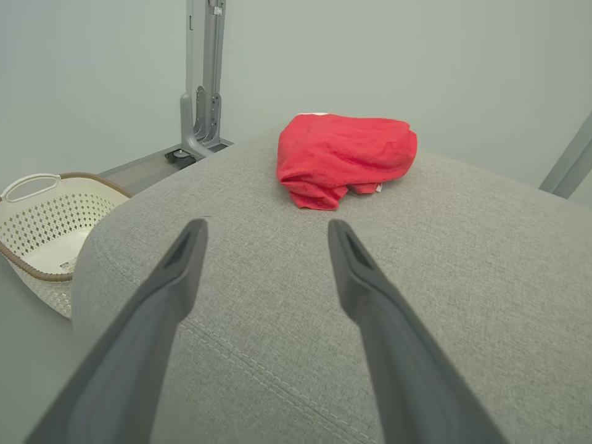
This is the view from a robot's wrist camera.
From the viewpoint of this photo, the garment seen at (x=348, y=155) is 330 mm away.
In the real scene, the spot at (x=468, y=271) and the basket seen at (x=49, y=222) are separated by 787 mm, point to point.
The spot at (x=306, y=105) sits 903 mm from the camera.
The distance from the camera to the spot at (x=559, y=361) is 229 mm.
